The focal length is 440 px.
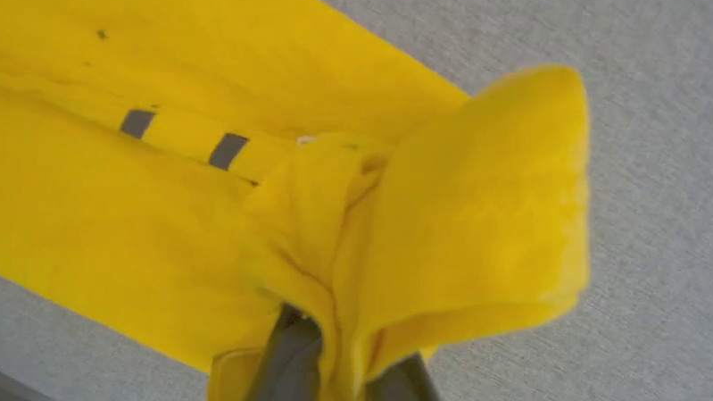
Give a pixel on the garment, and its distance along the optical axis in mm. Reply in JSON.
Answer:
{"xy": [20, 168], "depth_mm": 146}

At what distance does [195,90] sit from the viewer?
0.482 feet

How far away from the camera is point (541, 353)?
17.8 cm

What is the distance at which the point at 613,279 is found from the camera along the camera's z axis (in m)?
0.179

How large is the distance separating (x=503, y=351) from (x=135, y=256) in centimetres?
14.6

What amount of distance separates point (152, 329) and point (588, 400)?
17.7 cm

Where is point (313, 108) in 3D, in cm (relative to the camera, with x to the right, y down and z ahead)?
(-1.4, -3.1, 15.1)

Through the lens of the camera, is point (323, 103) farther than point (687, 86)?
No

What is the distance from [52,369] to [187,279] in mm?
83

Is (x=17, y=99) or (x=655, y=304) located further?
(x=655, y=304)

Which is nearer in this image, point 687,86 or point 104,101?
point 104,101

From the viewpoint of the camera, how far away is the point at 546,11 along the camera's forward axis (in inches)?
6.56

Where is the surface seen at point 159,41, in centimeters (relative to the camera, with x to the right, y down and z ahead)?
(-6.6, -5.3, 14.5)

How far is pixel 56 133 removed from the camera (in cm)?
14.6

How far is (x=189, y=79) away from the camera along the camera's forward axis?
0.481 ft

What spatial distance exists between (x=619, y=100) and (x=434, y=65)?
72mm

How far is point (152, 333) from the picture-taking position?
0.159 metres

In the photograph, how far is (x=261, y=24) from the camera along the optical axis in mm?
146
